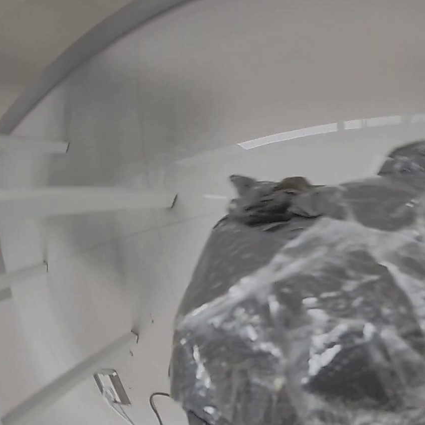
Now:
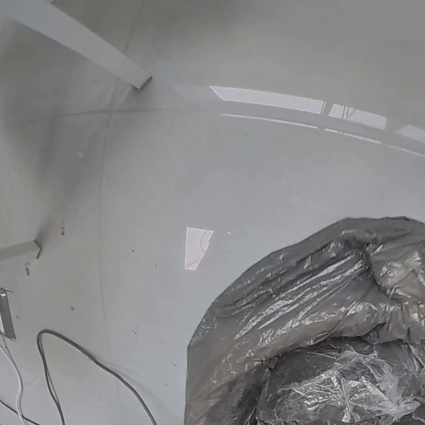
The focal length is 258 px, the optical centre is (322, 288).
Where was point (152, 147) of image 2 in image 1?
[199, 247]
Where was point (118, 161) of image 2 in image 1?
[178, 263]
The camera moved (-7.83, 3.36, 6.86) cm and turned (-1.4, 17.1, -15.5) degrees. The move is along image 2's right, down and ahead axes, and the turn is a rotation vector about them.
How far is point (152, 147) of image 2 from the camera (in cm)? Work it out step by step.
In image 1: (199, 247)
Lens distortion: too large to triangulate
Depth by eye: about 28.2 cm
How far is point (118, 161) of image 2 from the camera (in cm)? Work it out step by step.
In image 1: (178, 263)
Lens distortion: too large to triangulate
Depth by eye: about 27.9 cm
